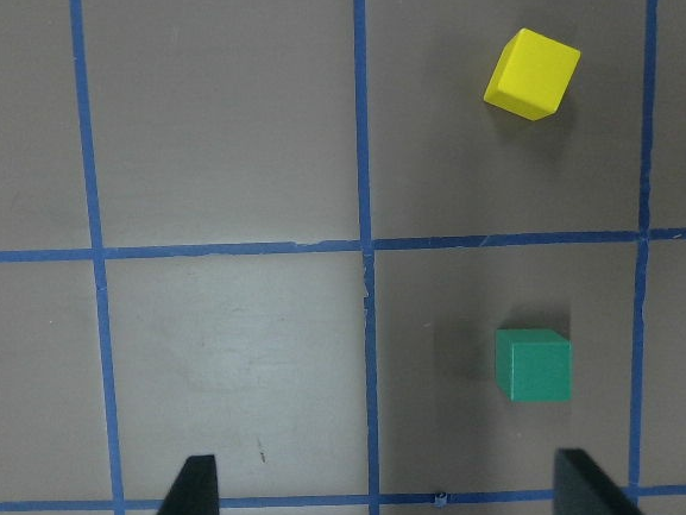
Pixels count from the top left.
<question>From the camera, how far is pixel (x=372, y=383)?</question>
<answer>Close to 19.6 inches.</answer>
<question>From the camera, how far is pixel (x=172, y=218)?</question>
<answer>Close to 19.0 inches.</answer>
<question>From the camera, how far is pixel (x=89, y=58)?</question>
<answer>Close to 18.4 inches.</answer>
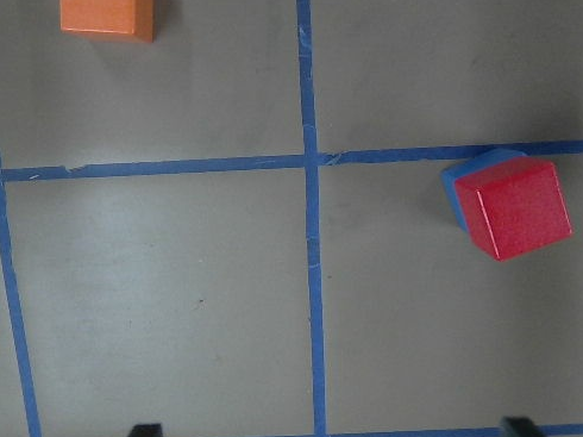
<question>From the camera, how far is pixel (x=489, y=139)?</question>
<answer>Close to 16.6 inches.</answer>
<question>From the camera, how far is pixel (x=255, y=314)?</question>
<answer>Close to 17.6 inches.</answer>
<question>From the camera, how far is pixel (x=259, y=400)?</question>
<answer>Close to 18.2 inches.</answer>
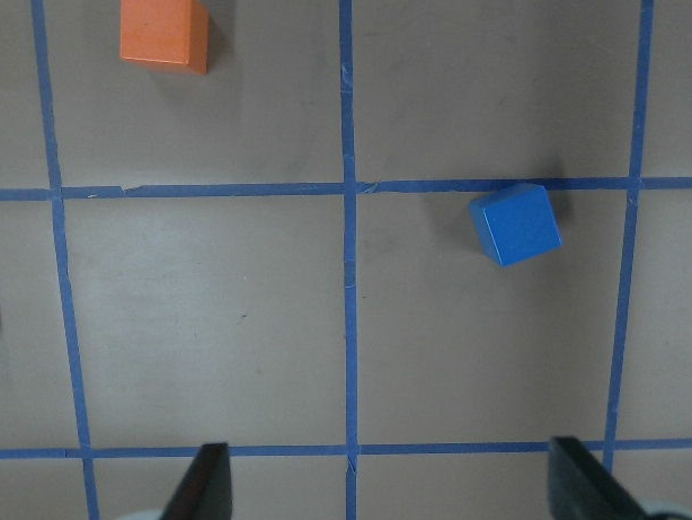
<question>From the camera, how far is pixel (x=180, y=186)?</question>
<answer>Close to 17.1 inches.</answer>
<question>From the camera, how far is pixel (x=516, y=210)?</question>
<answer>Close to 15.2 inches.</answer>
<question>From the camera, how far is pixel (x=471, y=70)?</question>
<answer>Close to 16.4 inches.</answer>
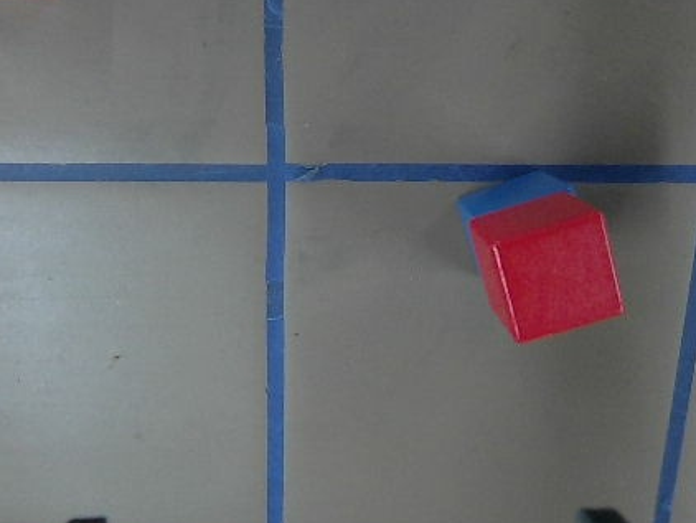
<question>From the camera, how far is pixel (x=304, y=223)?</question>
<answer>Close to 16.7 inches.</answer>
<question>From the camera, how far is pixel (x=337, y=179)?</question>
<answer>Close to 16.5 inches.</answer>
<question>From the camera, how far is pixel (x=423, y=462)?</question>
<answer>Close to 18.4 inches.</answer>
